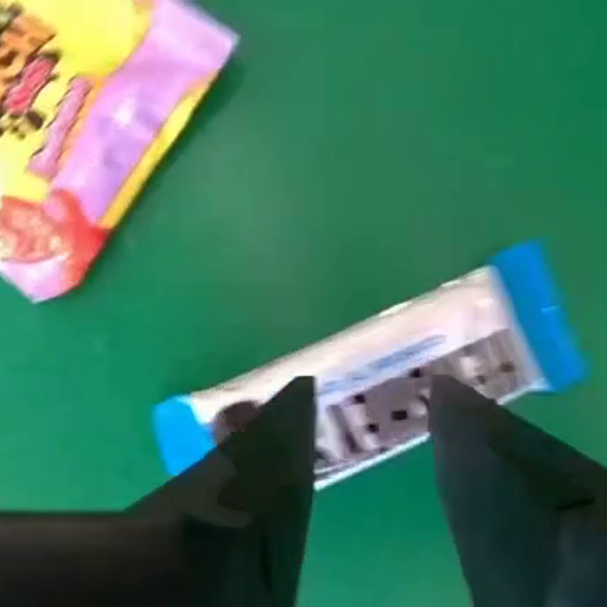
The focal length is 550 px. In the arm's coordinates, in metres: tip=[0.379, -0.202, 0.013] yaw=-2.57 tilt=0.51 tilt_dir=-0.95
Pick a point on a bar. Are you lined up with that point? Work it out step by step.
Bar: pixel (366, 386)
Going straight down, the gripper lands at: (377, 403)
Gap right in the image ≈ -0.002 m
Gap up in the image ≈ 0.004 m
Image right, in the arm's axes = (cos(yaw), sin(yaw)) = (cos(-2.57), sin(-2.57)) = (-0.841, -0.541)
Image up, in the arm's axes = (-sin(yaw), cos(yaw)) = (0.541, -0.841)
Move = gap right * image right + gap up * image up = -0.002 * (-0.841, -0.541) + 0.004 * (0.541, -0.841) = (0.004, -0.002) m
Goal = tip + move = (0.379, -0.202) + (0.004, -0.002) = (0.383, -0.204) m
Length of the move = sqrt(0.004^2 + (-0.002)^2) = 0.004 m
Lined up (within 0.02 m)? 0.004 < 0.02, so yes
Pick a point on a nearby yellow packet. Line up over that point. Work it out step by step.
Nearby yellow packet: pixel (22, 125)
Going straight down, the gripper lands at: (377, 403)
Gap right in the image ≈ -0.083 m
Gap up in the image ≈ 0.065 m
Image right, in the arm's axes = (cos(yaw), sin(yaw)) = (cos(-2.57), sin(-2.57)) = (-0.841, -0.541)
Image up, in the arm's axes = (-sin(yaw), cos(yaw)) = (0.541, -0.841)
Move = gap right * image right + gap up * image up = -0.083 * (-0.841, -0.541) + 0.065 * (0.541, -0.841) = (0.105, -0.010) m
Goal = tip + move = (0.379, -0.202) + (0.105, -0.010) = (0.484, -0.212) m
Length of the move = sqrt(0.105^2 + (-0.010)^2) = 0.105 m
Lined up before the move (within 0.02 m)? 0.105 >= 0.02, so no
